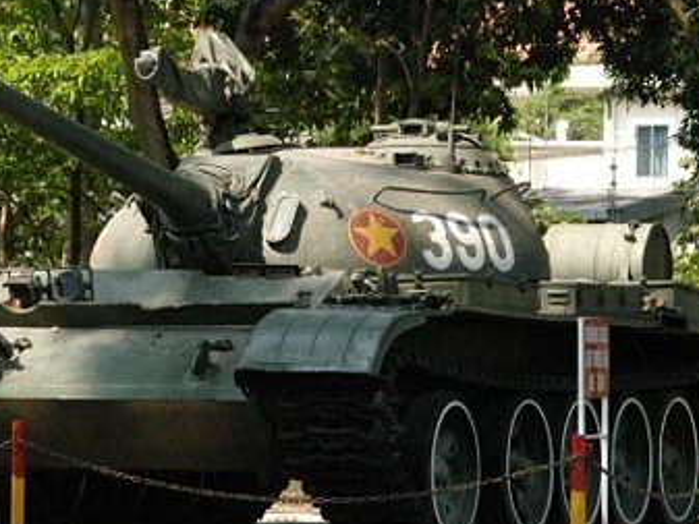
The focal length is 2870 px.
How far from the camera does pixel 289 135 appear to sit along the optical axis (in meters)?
20.7

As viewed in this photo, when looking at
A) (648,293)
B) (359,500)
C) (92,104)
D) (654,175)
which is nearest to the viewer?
(359,500)

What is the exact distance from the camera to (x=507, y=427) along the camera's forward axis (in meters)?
18.4

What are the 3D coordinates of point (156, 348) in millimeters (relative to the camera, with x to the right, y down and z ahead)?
(-1159, 524, 17236)

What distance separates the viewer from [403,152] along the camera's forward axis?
65.0 ft

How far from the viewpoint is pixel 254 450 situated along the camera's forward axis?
1716 centimetres

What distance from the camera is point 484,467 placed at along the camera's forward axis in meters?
18.3

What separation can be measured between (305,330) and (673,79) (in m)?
20.8

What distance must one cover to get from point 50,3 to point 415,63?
4584mm

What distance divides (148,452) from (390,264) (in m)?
2.19

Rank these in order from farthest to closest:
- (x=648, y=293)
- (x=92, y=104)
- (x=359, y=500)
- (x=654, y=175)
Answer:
(x=654, y=175) > (x=92, y=104) > (x=648, y=293) > (x=359, y=500)

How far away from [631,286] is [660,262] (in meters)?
1.21

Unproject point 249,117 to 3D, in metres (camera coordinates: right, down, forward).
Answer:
(-0.70, -1.02, 20.11)

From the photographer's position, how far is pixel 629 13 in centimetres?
3611

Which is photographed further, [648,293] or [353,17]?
[353,17]

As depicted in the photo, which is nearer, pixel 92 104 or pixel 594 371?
pixel 594 371

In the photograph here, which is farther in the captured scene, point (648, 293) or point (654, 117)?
point (654, 117)

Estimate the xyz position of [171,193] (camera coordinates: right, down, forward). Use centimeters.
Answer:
(-111, -43, 1786)

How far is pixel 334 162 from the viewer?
62.8 feet

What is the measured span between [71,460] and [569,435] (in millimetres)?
3996

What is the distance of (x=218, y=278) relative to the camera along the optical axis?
17.7 metres

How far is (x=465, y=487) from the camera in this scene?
53.5ft

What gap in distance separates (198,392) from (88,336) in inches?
45.5
